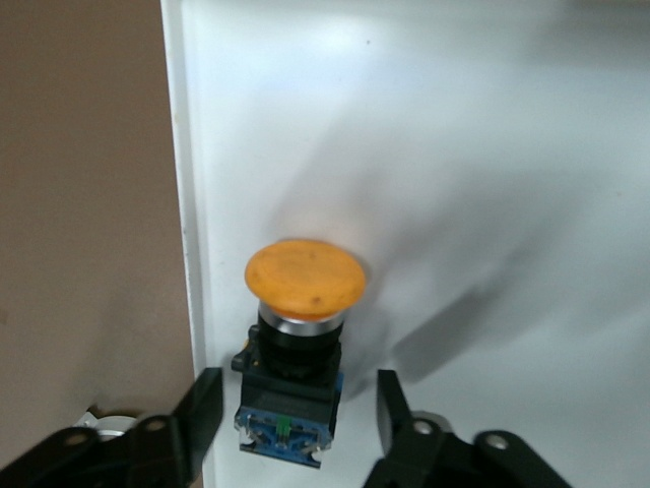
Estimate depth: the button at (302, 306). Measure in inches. ~4.7in
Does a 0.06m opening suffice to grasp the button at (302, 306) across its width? yes
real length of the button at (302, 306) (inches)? ~1.6in
